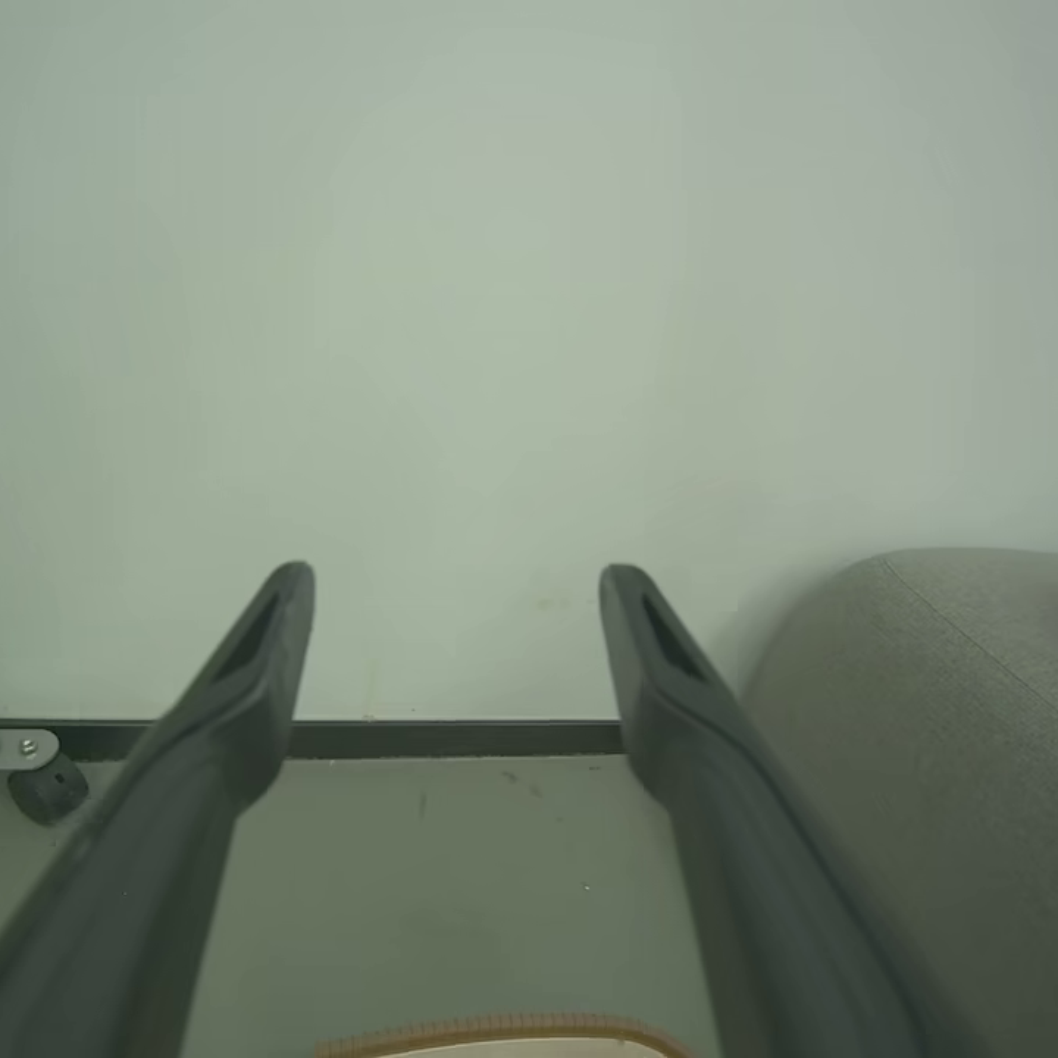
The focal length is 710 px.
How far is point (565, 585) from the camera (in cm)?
68.9
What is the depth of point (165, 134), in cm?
43.8
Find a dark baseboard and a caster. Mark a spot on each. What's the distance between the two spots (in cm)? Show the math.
Dark baseboard: at (328, 739), depth: about 74.0 cm
Caster: at (47, 788), depth: about 61.8 cm
Offset across the image: about 22.8 cm
Depth offset = 74.0 - 61.8 = 12.2 cm
Distance = sqrt(offset across the image^2 + depth offset^2) = sqrt(22.8^2 + 12.2^2) = 25.9 cm
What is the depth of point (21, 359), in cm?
49.2
